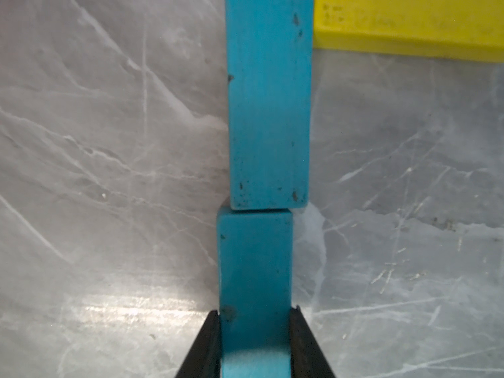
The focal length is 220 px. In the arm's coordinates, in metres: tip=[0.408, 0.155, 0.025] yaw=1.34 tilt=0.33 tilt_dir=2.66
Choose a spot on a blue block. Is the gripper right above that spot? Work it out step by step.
Blue block: pixel (255, 270)
Where the gripper would land: (258, 323)
Error right in the picture ≈ -0.002 m
Error up in the picture ≈ 0.025 m
Picture right, in the arm's axes = (cos(yaw), sin(yaw)) = (cos(1.34), sin(1.34)) = (0.229, 0.973)
Picture up, in the arm's axes = (-sin(yaw), cos(yaw)) = (-0.973, 0.229)
Move = error right * picture right + error up * picture up = -0.002 * (0.229, 0.973) + 0.025 * (-0.973, 0.229) = (-0.025, 0.004) m
Goal = tip + move = (0.408, 0.155) + (-0.025, 0.004) = (0.383, 0.159) m
Distance to move = sqrt((-0.025)^2 + 0.004^2) = 0.025 m
Lined up (within 0.02 m)? 0.025 >= 0.02, so no
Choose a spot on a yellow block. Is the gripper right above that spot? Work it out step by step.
Yellow block: pixel (428, 27)
Where the gripper would land: (258, 323)
Error right in the picture ≈ 0.060 m
Error up in the picture ≈ 0.109 m
Picture right, in the arm's axes = (cos(yaw), sin(yaw)) = (cos(1.34), sin(1.34)) = (0.229, 0.973)
Picture up, in the arm's axes = (-sin(yaw), cos(yaw)) = (-0.973, 0.229)
Move = error right * picture right + error up * picture up = 0.060 * (0.229, 0.973) + 0.109 * (-0.973, 0.229) = (-0.092, 0.083) m
Goal = tip + move = (0.408, 0.155) + (-0.092, 0.083) = (0.316, 0.238) m
Distance to move = sqrt((-0.092)^2 + 0.083^2) = 0.124 m
Lined up (within 0.02 m)? 0.124 >= 0.02, so no
